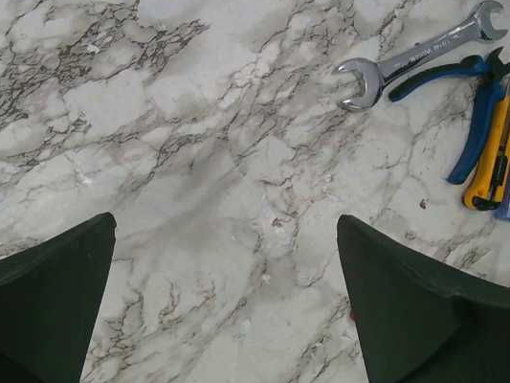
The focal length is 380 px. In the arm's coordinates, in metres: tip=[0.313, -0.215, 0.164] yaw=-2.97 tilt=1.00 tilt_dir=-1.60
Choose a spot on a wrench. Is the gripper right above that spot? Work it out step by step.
Wrench: at (374, 76)
Where the gripper would land: (177, 217)
Error right in the image ~ 0.174 m
Error up in the image ~ 0.127 m
Image right, in the arm's axes = (cos(yaw), sin(yaw)) = (cos(-2.97), sin(-2.97)) = (-0.985, -0.171)
Image up, in the arm's axes = (-sin(yaw), cos(yaw)) = (0.171, -0.985)
Move = error right * image right + error up * image up = 0.174 * (-0.985, -0.171) + 0.127 * (0.171, -0.985) = (-0.150, -0.155) m
New position = tip + move = (0.313, -0.215) + (-0.150, -0.155) = (0.163, -0.370) m
Length of the move = sqrt((-0.150)**2 + (-0.155)**2) = 0.216 m
Lined up (within 0.02 m)? 0.216 >= 0.02, so no
